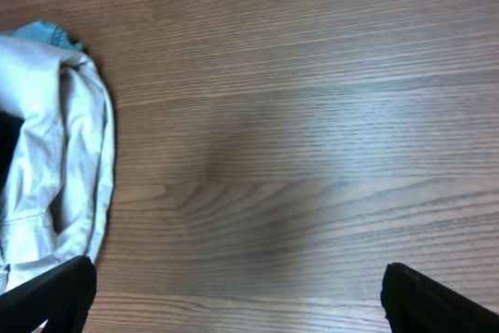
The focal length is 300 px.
Query: If you stood in front of the camera looking at it, would the cloth near (35,79) be on your left? Return JSON.
Result: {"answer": "no"}
Query: To move the cloth near (35,79) toward the frame edge it is already nearest, should the wrist yaw right or left? Return JSON.
Result: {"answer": "right"}
